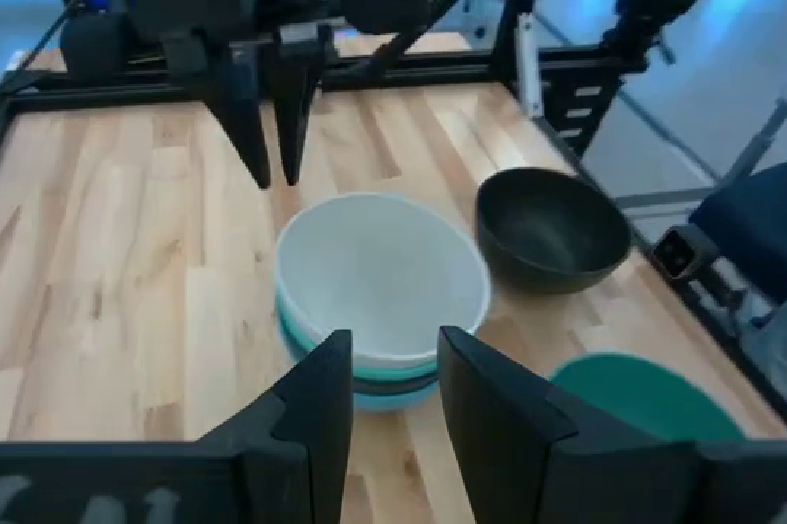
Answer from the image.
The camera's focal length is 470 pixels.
Which side of the teal bowl at (x=628, y=386) would you tap to send it away from the middle of the picture, left or right?
1: right
2: left
2
Is more or less of the teal bowl at (x=628, y=386) found on the photo's left half than on its right half?
1: more
2: less
2
